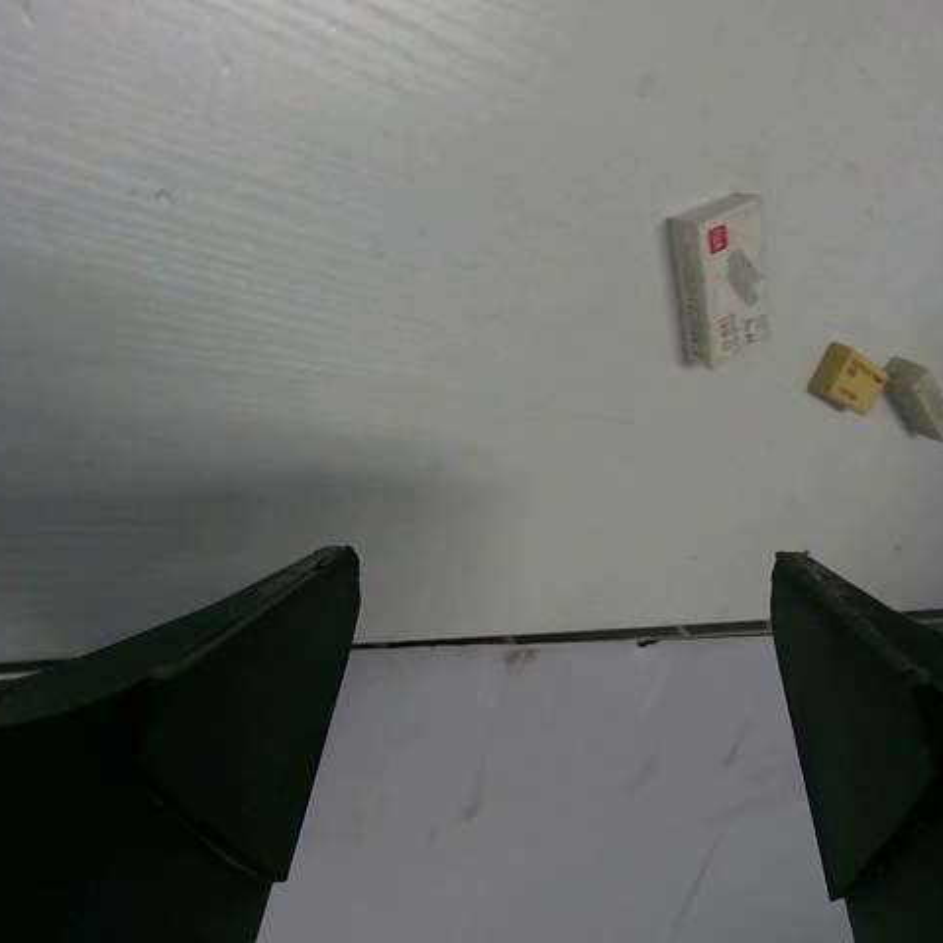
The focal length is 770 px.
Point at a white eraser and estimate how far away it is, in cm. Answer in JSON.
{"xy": [718, 236], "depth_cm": 26.1}
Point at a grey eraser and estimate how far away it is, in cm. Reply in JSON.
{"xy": [914, 393], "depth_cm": 35.4}
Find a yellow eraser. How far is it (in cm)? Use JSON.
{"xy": [849, 382], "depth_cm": 33.4}
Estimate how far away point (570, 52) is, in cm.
22.4
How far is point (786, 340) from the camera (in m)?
0.32
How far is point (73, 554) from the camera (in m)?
0.21
